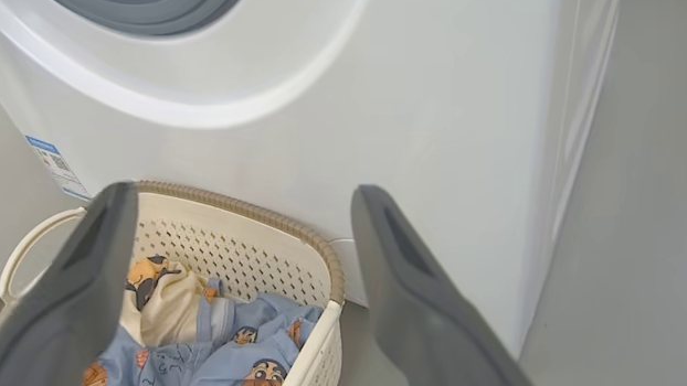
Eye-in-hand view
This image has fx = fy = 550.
How far from the camera would you say the surface at (276, 286) is?
A. 37 cm B. 54 cm
Answer:
B. 54 cm
How far from the camera would you say the surface at (599, 384) is?
A. 49 cm B. 28 cm
Answer:
A. 49 cm
How far from the camera would you say the surface at (680, 61) is?
A. 160 cm B. 36 cm C. 76 cm D. 337 cm
Answer:
C. 76 cm
How far from the camera would you say the surface at (11, 93) is?
A. 21 cm B. 55 cm C. 34 cm
Answer:
B. 55 cm
